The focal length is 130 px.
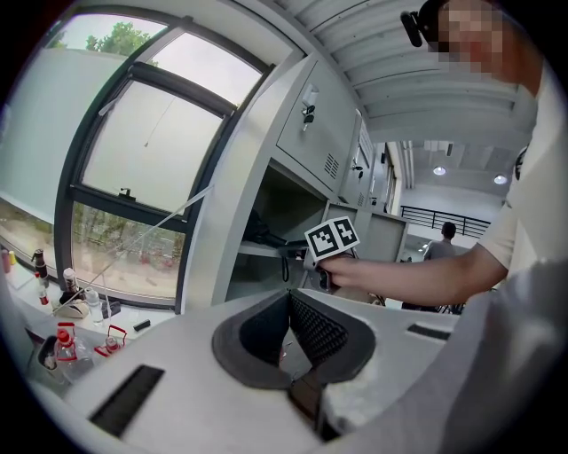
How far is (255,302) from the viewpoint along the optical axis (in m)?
0.081

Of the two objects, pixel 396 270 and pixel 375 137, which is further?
pixel 375 137

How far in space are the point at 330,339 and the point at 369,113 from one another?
7.090 ft

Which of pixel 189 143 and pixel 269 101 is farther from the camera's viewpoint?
pixel 189 143

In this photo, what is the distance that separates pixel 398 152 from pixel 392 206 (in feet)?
7.077

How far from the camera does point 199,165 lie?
2.388 feet

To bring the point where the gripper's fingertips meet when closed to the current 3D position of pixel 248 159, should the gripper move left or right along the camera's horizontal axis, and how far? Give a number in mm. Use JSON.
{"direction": "left", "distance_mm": 89}

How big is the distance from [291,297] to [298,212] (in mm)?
455

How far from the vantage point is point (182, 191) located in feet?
2.293

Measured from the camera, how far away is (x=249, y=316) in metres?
0.065

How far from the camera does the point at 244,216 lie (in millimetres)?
256

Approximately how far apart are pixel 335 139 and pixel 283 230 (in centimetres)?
40.3

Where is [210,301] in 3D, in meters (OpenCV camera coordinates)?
(-0.158, 0.163, 0.240)

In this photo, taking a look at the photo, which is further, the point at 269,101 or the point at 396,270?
the point at 269,101

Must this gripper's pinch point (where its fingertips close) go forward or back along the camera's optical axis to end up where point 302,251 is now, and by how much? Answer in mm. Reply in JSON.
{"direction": "forward", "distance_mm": 184}

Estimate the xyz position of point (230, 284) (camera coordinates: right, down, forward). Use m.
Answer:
(-0.222, 0.239, 0.493)

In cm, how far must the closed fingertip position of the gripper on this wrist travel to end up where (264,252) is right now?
26.1

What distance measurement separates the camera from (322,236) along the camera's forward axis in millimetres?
249

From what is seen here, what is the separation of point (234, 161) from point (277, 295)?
15.75 inches

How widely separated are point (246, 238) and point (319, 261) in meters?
0.230

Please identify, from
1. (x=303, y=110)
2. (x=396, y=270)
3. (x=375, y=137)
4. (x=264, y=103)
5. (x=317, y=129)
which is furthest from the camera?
(x=375, y=137)

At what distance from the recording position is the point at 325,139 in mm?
361

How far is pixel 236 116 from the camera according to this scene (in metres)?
0.760

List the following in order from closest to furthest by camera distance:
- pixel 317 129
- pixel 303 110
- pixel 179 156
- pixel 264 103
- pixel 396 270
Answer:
pixel 396 270, pixel 303 110, pixel 317 129, pixel 264 103, pixel 179 156

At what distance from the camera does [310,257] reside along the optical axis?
270 mm

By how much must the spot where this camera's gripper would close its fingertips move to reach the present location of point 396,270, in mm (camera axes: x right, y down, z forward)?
(187, 27, 80)

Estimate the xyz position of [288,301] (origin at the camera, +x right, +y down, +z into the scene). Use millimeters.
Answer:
(3, 62, 99)
